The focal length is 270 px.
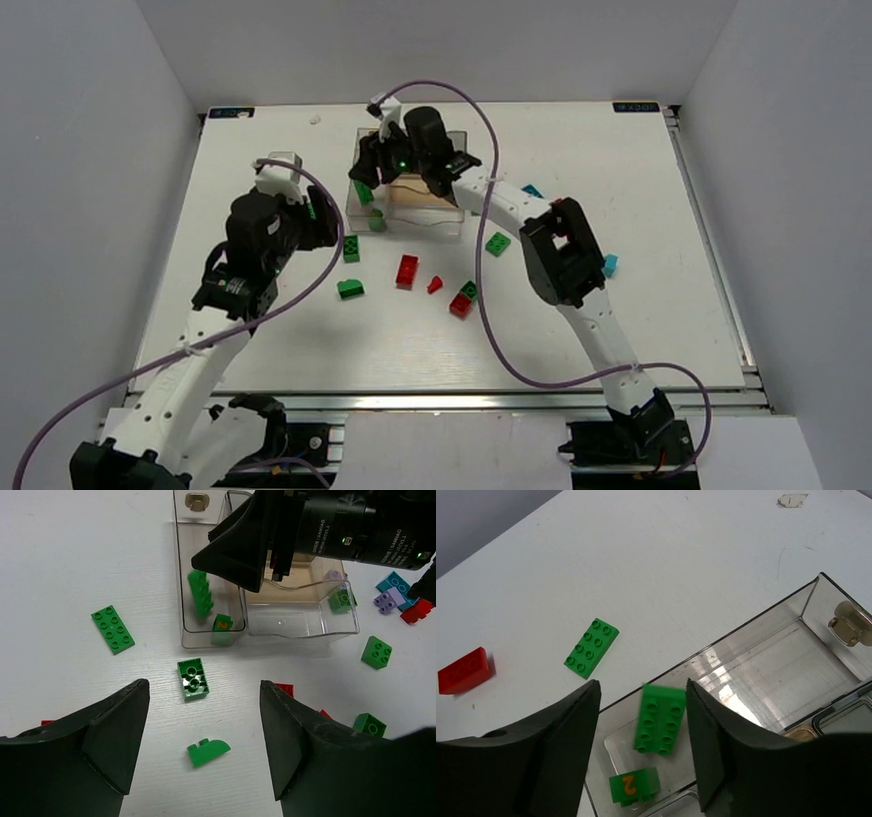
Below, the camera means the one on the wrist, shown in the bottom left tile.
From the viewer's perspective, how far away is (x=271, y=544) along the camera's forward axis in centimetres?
22.8

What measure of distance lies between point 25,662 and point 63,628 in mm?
61

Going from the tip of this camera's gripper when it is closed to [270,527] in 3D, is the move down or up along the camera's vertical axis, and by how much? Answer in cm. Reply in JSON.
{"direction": "up", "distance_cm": 11.7}

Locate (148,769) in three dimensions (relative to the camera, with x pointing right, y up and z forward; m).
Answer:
(-0.078, -0.137, 0.321)

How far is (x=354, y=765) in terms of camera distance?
0.05 meters

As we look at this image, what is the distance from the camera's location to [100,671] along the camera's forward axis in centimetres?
34.7

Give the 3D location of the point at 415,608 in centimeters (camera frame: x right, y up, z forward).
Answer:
(33.4, 7.8, 43.7)

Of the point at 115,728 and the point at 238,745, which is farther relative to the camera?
the point at 238,745

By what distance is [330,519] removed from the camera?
0.686ft

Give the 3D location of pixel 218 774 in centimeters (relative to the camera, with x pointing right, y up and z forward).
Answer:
(0.8, -14.9, 33.3)

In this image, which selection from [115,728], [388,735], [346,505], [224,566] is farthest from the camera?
[388,735]

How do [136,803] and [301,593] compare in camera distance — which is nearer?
[136,803]

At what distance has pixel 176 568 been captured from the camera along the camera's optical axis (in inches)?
16.18

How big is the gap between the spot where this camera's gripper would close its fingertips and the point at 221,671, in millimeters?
227

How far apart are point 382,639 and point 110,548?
0.46 meters

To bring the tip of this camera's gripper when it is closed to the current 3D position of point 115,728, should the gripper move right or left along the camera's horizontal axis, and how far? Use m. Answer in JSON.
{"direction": "left", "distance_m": 0.031}

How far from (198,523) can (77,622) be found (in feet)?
0.83

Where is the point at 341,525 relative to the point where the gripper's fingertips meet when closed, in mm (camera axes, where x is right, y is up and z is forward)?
(107, 120, 60)

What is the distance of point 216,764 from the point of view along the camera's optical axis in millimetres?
336

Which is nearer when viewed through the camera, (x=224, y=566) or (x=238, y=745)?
(x=224, y=566)

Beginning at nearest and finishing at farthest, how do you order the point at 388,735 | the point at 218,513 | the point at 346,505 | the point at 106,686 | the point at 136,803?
the point at 346,505 → the point at 136,803 → the point at 106,686 → the point at 388,735 → the point at 218,513

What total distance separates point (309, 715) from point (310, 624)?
362 mm

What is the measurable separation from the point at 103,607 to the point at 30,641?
0.332 feet

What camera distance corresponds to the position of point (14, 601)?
35.5 centimetres

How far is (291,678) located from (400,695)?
0.18 metres

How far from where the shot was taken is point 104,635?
13.92 inches

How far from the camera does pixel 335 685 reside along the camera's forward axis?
0.40 m
